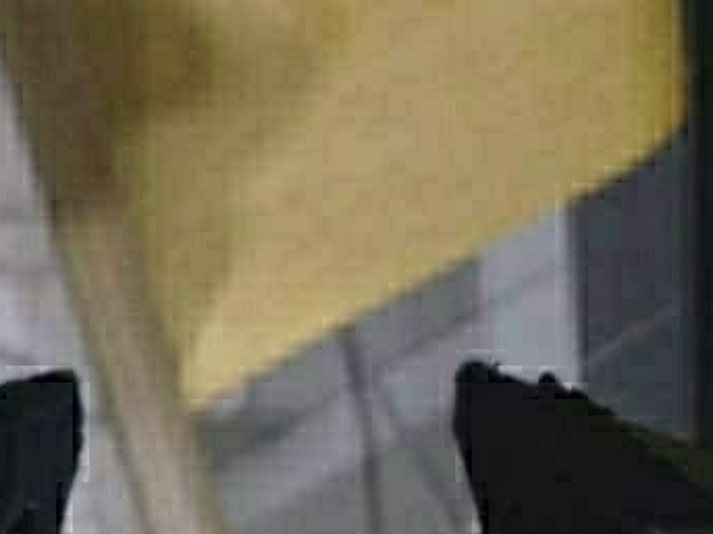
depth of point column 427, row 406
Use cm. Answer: 136.4 centimeters
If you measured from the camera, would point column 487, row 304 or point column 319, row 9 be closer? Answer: Point column 319, row 9
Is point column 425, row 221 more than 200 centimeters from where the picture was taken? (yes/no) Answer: No
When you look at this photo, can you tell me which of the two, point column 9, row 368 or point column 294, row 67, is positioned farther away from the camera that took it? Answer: Point column 9, row 368
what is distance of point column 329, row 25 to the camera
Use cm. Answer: 65.6 centimeters
